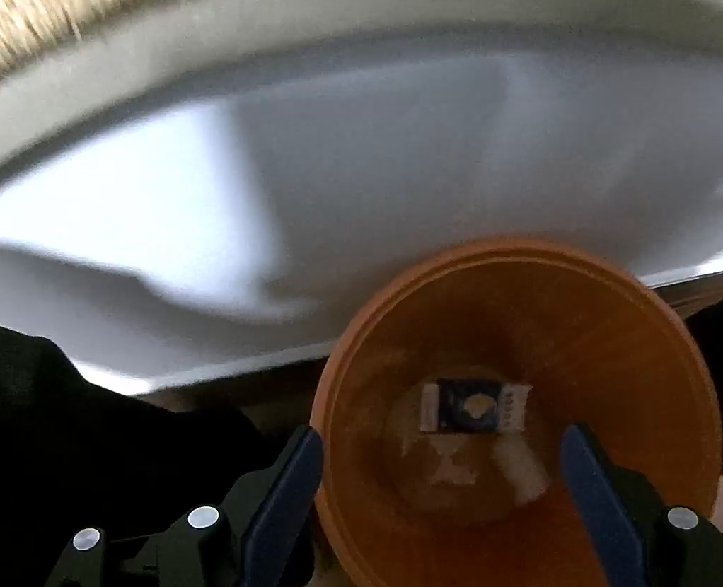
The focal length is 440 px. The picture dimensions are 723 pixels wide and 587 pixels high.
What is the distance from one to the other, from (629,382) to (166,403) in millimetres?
421

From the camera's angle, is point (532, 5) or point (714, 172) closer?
point (532, 5)

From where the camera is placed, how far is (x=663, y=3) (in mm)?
69

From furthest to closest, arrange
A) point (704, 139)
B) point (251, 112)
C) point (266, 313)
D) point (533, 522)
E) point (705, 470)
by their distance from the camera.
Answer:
point (533, 522) > point (266, 313) > point (705, 470) > point (704, 139) > point (251, 112)

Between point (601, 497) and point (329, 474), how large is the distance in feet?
0.502

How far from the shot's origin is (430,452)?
396mm

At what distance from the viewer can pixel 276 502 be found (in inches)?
3.21

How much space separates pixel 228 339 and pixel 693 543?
0.315 metres

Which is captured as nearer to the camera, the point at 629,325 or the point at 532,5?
the point at 532,5

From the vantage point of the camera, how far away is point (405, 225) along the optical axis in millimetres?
215

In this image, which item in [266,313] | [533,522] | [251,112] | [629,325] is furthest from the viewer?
[533,522]

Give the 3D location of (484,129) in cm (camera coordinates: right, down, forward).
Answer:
(4.4, -6.3, 15.2)

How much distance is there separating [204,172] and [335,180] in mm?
52

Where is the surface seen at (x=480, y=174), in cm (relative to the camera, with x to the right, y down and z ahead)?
(5.0, -5.3, 18.0)

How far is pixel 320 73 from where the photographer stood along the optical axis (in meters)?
0.116

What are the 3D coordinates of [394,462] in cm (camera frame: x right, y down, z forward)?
(2.8, 16.1, 39.6)

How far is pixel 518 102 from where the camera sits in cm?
13.8

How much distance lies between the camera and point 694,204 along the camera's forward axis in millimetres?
228

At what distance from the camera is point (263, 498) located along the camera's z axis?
8.1 cm

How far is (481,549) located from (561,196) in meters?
0.297

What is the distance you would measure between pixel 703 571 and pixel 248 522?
82 mm

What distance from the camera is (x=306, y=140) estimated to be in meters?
0.144

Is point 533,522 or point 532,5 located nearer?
point 532,5
